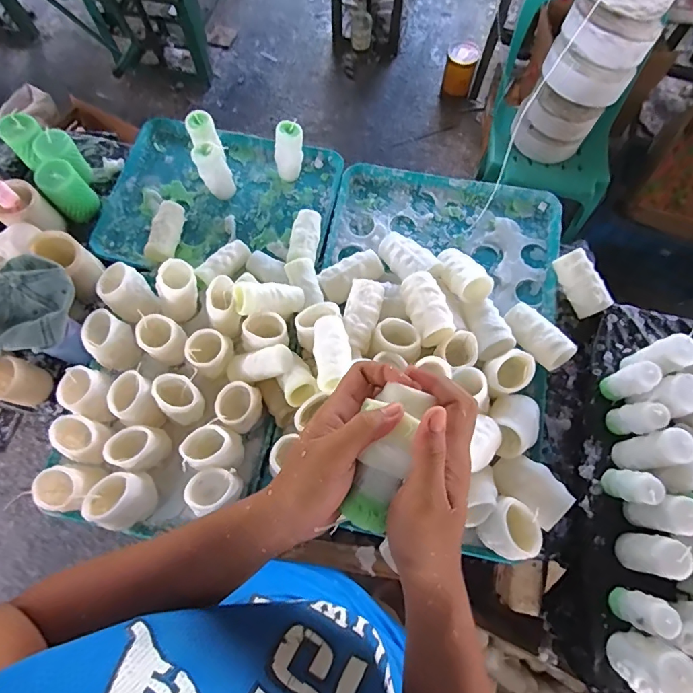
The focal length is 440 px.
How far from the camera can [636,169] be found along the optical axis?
1414 mm

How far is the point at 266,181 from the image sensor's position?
901mm

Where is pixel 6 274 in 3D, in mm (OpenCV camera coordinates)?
(-524, -111, 684)

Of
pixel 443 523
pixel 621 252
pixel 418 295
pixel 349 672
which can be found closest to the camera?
pixel 443 523

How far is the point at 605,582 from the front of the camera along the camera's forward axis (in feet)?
2.10

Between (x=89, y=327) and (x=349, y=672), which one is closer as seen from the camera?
(x=349, y=672)

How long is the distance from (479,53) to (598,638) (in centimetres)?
190.5

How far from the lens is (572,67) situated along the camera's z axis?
3.724ft

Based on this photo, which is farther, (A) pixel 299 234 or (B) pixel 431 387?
(A) pixel 299 234

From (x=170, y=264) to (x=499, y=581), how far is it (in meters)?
0.97

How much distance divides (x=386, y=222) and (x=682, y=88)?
5.755ft

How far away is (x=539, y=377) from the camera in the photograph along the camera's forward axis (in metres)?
0.77

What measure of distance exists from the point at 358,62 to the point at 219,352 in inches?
68.89

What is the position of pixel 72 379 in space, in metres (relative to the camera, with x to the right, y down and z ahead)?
(-0.426, 0.052, 0.689)

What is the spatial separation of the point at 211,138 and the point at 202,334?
39.2cm

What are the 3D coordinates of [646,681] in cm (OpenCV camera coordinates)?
(36.1, 40.4, 53.5)

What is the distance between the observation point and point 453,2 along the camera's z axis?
6.687 feet

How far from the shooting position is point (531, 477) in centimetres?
68.0

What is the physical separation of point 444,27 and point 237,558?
7.681 ft

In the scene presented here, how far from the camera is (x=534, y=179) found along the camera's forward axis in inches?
51.45

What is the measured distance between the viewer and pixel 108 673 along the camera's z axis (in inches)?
10.18

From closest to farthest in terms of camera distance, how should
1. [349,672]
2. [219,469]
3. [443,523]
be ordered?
[443,523], [349,672], [219,469]

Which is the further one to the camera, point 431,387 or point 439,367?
point 439,367
